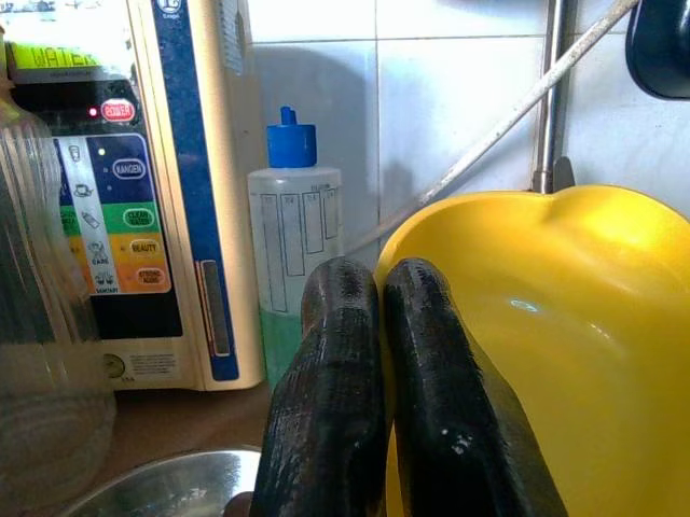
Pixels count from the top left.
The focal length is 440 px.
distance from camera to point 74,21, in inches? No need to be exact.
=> about 9 in
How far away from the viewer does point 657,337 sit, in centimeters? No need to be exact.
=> about 15 cm
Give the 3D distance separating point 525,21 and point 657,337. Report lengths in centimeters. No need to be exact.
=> about 37 cm
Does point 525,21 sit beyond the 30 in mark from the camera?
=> no
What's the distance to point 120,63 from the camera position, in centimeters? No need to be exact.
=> about 24 cm
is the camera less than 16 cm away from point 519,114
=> no
